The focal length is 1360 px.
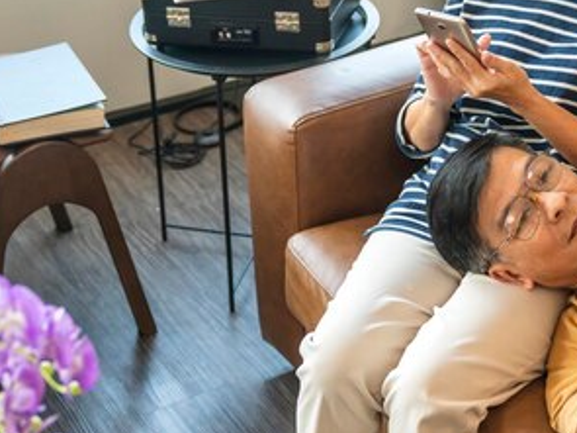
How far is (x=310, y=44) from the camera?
2.45 m

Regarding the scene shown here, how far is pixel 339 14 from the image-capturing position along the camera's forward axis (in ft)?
8.21

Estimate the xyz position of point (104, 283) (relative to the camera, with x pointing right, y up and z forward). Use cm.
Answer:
(-37, -13, 278)

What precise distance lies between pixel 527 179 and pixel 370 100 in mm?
512

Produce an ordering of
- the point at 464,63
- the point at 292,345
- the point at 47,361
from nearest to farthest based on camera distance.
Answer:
the point at 47,361 < the point at 464,63 < the point at 292,345

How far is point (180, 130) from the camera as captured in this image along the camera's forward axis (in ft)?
10.9

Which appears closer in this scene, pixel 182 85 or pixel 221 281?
pixel 221 281

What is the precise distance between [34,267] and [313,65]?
81 centimetres

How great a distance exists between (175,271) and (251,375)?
1.32ft

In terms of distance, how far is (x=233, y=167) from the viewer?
3.18m

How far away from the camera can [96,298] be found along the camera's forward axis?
2.73 metres

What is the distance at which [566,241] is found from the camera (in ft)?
5.72

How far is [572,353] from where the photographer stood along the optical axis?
5.77ft

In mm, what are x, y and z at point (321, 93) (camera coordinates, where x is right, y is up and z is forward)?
(54, 199, 2189)

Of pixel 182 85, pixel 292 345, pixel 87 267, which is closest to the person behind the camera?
pixel 292 345

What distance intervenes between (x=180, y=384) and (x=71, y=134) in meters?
0.49

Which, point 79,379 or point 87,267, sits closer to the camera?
point 79,379

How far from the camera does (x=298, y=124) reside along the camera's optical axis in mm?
2133

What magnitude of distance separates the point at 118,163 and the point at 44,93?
0.75 metres

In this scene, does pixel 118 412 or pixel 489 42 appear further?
pixel 118 412

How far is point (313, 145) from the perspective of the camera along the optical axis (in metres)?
2.15

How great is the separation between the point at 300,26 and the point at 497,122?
53 cm

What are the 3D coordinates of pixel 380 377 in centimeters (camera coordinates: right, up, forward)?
(13, -22, 188)
